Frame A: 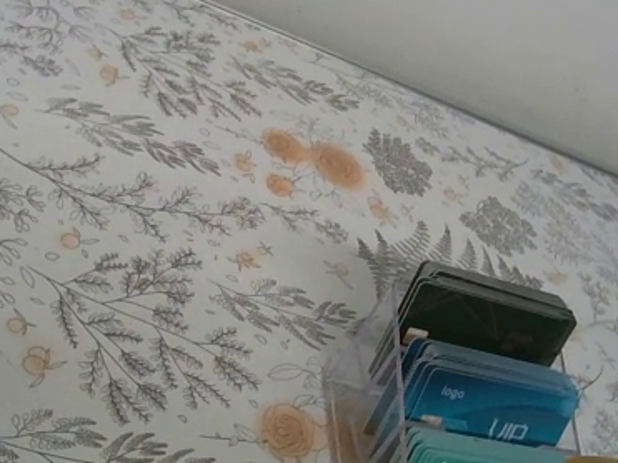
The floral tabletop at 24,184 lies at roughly 317 mm from the camera.
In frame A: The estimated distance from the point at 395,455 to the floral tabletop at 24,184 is 218 mm.
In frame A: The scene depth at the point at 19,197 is 311 mm.
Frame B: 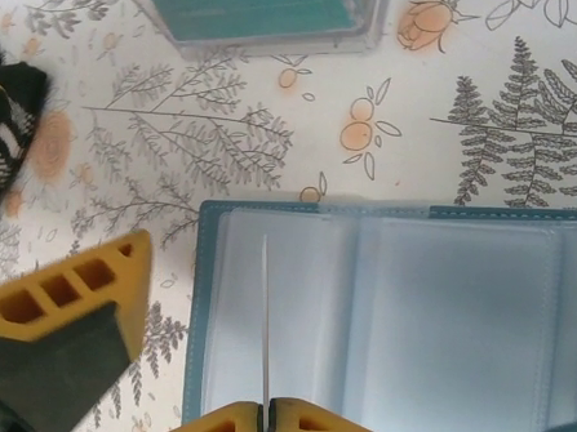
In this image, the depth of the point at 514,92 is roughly 164 mm.
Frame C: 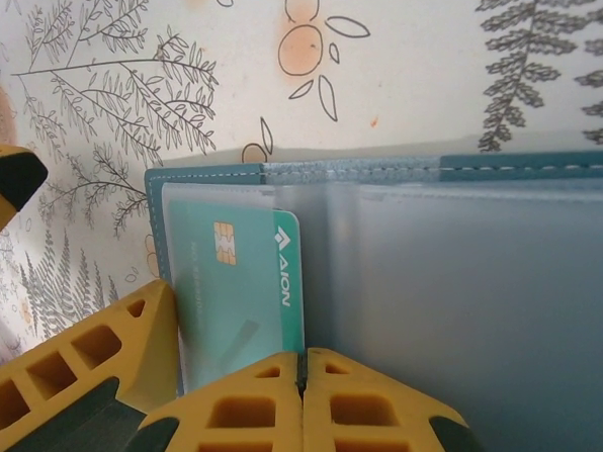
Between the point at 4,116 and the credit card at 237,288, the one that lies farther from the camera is the point at 4,116.
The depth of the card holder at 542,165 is 65 mm.
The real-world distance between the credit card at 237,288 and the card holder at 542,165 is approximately 76 mm.
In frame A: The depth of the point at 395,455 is 277 mm.
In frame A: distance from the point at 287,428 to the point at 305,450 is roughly 13 mm
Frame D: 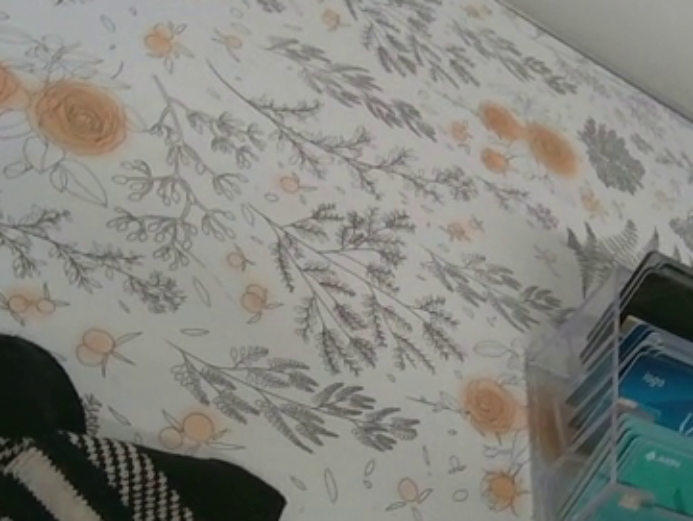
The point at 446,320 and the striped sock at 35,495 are 204 mm apart.
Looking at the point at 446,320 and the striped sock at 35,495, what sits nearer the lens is the striped sock at 35,495.
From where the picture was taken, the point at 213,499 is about 253 mm away.
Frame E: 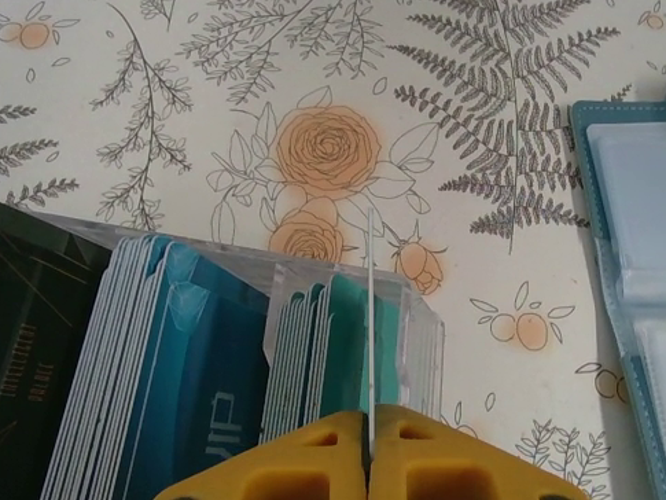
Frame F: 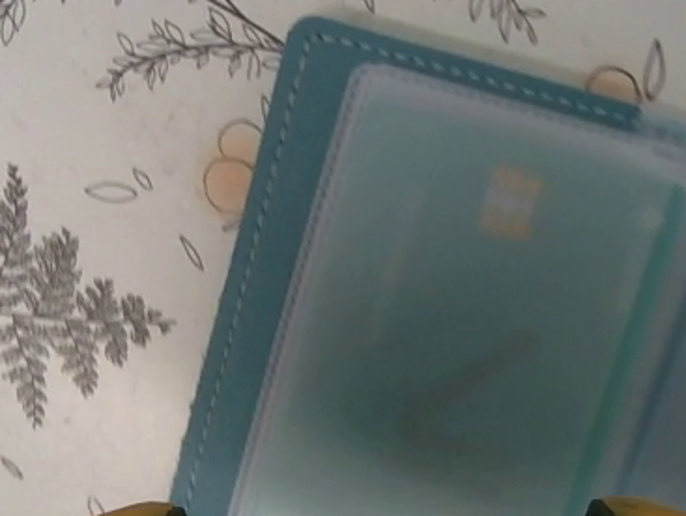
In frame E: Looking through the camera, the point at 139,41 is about 221 mm away.
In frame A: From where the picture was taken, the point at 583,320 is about 490 mm away.
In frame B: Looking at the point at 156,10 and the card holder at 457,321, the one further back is the point at 156,10.
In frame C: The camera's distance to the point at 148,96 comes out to 130 mm.
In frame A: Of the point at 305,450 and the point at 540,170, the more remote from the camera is the point at 540,170.
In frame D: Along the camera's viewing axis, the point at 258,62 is 394 mm out.
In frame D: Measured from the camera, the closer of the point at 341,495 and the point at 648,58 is the point at 341,495.
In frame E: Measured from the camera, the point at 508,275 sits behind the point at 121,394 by 81 mm.
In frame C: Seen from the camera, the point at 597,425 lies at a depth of 67 mm.
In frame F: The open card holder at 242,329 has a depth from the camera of 127 mm.
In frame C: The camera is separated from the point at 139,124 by 137 mm.
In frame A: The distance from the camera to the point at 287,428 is 312 mm.
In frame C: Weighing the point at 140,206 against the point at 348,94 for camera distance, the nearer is the point at 348,94.
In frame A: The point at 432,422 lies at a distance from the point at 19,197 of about 223 mm.
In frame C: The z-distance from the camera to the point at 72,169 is 177 mm.
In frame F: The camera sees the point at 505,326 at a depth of 120 mm.
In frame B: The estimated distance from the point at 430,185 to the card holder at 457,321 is 47 mm.
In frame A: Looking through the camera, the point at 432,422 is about 299 mm away.
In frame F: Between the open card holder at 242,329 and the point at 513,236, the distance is 48 mm.
